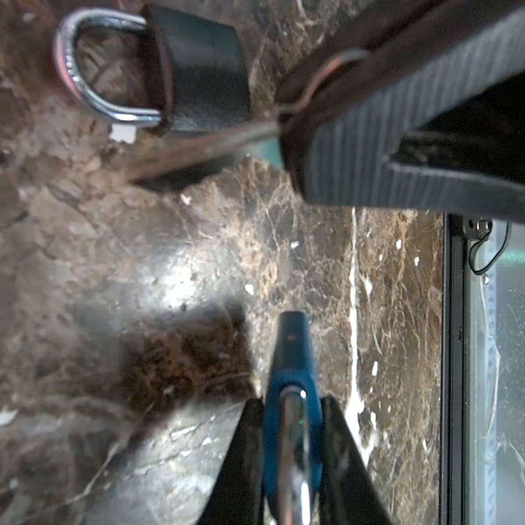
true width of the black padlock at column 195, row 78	0.030 metres
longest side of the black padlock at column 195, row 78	0.049 metres
